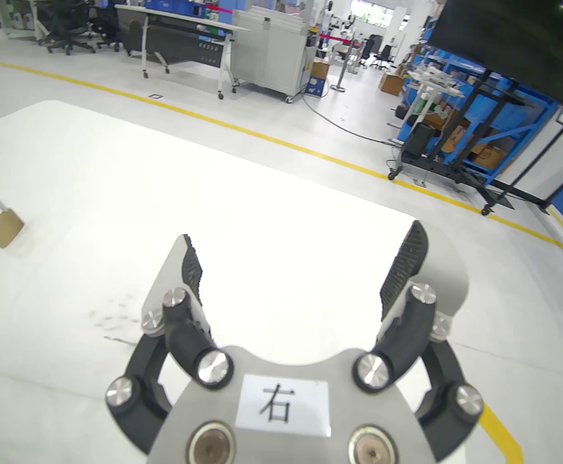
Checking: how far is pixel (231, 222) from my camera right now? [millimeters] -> 361 millimeters
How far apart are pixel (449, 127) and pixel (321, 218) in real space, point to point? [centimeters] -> 223.8 centimeters
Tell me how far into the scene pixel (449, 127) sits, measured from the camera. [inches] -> 72.4 inches
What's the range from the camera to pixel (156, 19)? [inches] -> 92.0 inches
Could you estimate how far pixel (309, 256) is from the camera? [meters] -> 0.349 meters
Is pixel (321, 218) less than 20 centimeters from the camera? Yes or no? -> no
